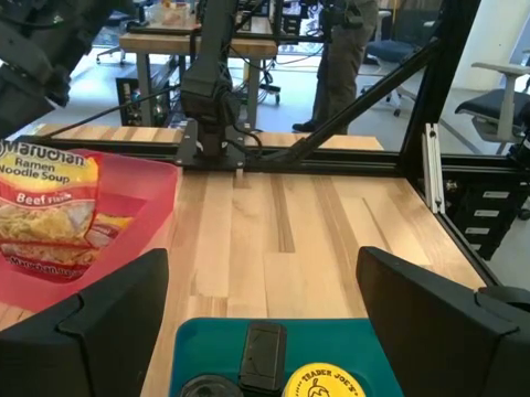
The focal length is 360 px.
Prompt: With the camera as the reference point, is the yellow-lidded jar located at <320, 379> closer or farther than the teal container located at <338, 342>?
Response: closer

Prompt: Is the packet located at <27, 200> on the right-hand or left-hand side of the yellow-lidded jar located at <320, 379> in this picture?
Response: left

Prompt: To get the teal container located at <338, 342> over to the packet located at <27, 200>, would it have to go right or left in the image?
Response: left

Prompt: Quick one: is the pink bin located at <21, 293> right or left of the gripper in the frame?
Response: left

Prompt: Answer up or down. In the frame, which way is the packet located at <27, 200> from the teal container located at <338, 342>?
Response: up

